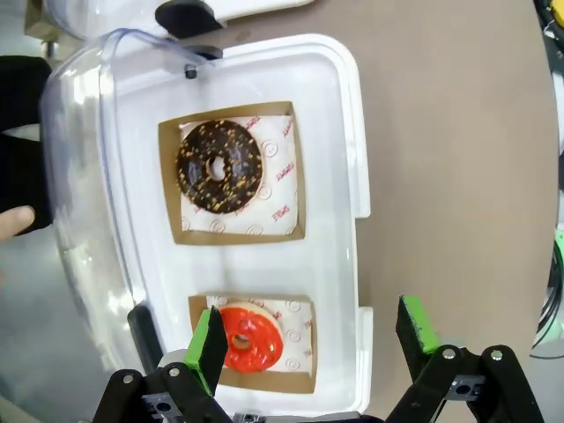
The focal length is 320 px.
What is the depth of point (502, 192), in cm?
29.3
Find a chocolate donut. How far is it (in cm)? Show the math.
Location: (218, 168)
Edge pixels: (219, 121), (219, 213)
Span in the image = 213 - 121 = 92 px
Actual span ≈ 9.2 cm
Distance = focal length * actual span / span in the image = 320 * 9.2 / 92 = 32.0 cm
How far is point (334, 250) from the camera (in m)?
0.332
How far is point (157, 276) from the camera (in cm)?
37.6
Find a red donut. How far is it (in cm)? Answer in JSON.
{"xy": [251, 337], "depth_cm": 33.9}
